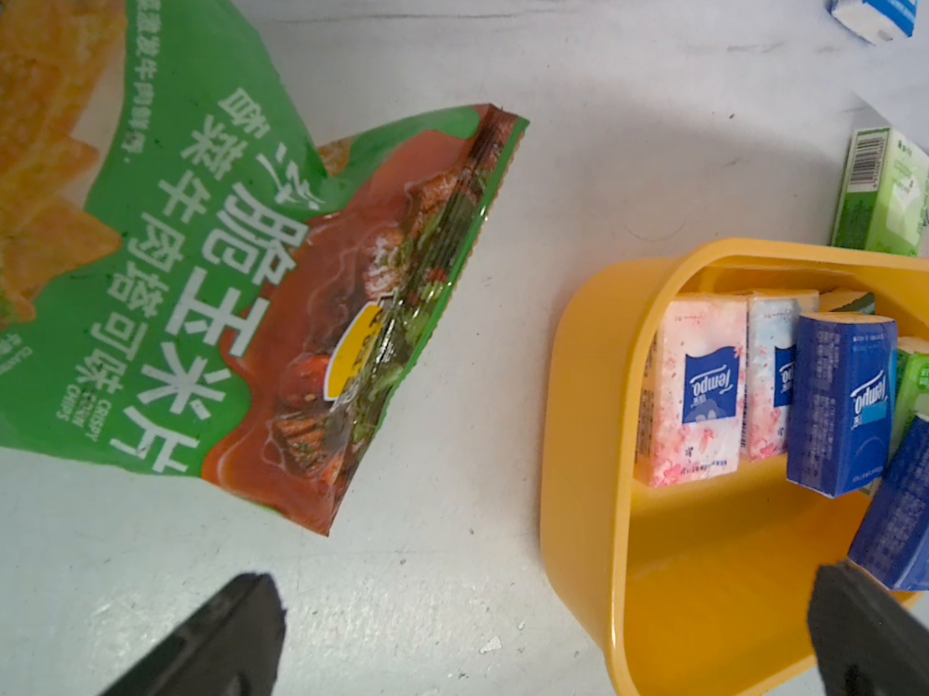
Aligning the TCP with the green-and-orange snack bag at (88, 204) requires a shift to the left.
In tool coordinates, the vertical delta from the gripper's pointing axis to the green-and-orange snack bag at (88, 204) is 0.049 m up.
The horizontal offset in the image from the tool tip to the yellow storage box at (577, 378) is 0.017 m to the right.
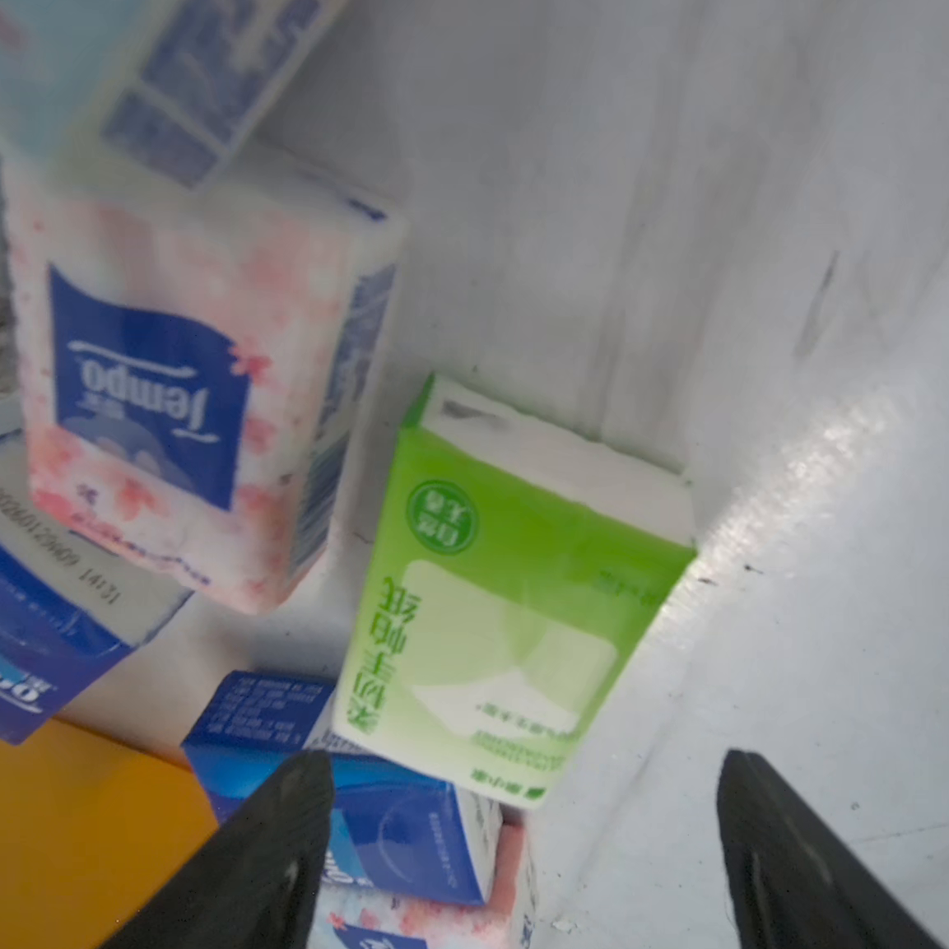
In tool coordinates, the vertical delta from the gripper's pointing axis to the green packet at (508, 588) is 0.030 m up.
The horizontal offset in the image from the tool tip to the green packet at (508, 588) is 0.004 m to the left.
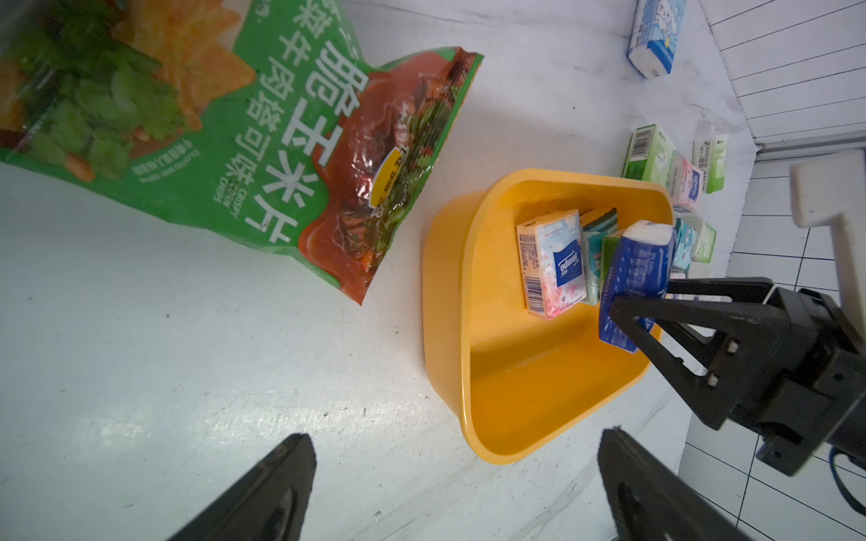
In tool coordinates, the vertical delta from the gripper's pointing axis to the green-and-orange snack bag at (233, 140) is 0.079 m up.
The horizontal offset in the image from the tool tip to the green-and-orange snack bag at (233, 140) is 0.075 m to the left.
